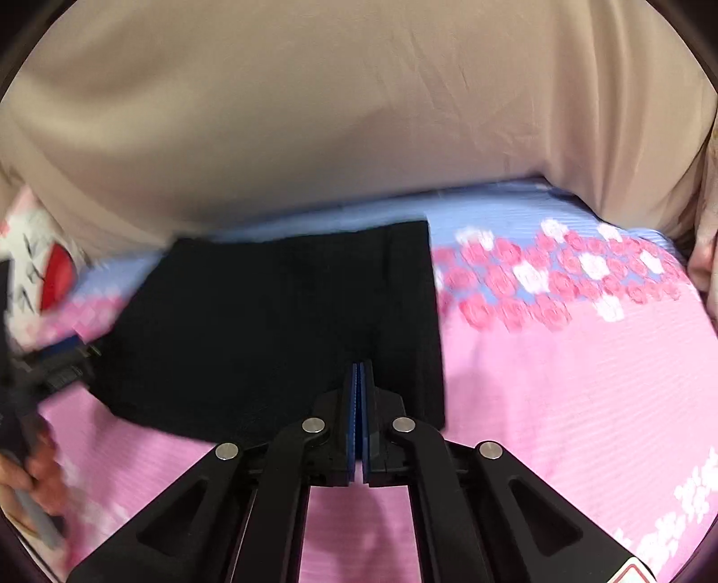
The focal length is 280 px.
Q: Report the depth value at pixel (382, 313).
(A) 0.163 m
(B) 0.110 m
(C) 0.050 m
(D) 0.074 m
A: (A) 0.163 m
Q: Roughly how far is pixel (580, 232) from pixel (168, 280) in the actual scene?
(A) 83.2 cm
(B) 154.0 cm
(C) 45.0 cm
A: (C) 45.0 cm
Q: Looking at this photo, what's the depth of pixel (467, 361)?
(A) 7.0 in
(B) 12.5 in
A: (A) 7.0 in
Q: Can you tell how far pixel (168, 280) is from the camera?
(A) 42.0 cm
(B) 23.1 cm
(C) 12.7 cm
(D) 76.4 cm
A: (B) 23.1 cm
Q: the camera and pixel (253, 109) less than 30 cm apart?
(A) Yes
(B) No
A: (A) Yes
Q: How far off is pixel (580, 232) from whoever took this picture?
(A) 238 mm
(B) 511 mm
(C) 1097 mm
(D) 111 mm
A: (A) 238 mm
